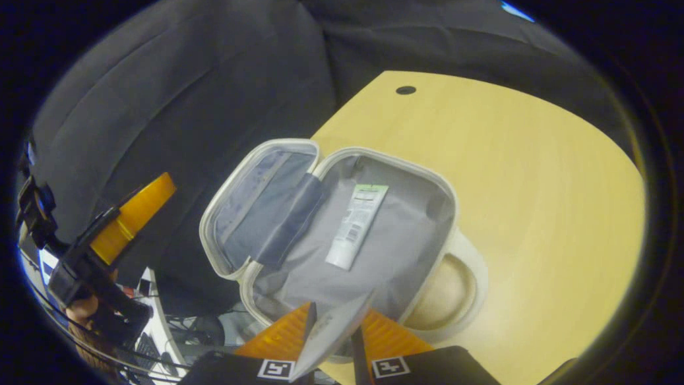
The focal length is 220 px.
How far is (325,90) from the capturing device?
793 mm

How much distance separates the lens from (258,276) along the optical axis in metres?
0.263

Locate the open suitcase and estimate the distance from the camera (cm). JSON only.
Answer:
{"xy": [435, 189], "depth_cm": 23.8}

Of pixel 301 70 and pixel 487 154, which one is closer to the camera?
pixel 487 154

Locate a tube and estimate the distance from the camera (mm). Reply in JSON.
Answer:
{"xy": [356, 225], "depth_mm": 286}

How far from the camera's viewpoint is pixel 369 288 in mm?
243

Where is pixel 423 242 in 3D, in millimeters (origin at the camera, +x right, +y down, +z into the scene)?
(105, 69, 248)

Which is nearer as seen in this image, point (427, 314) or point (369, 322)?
point (369, 322)

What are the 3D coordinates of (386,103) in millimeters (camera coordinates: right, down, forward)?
(111, -249, 472)

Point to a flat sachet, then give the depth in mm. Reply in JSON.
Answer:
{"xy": [330, 331], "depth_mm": 86}

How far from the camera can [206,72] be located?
435 millimetres

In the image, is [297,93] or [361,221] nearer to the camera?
[361,221]

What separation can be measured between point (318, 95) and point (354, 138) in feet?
1.594

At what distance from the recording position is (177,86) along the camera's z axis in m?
0.384

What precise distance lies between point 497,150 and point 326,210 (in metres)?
0.314

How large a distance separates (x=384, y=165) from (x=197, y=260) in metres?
0.785

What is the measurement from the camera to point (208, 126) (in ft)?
1.733

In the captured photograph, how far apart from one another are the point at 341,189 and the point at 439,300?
241mm

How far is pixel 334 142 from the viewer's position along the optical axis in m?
0.459

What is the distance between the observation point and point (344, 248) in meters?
0.268
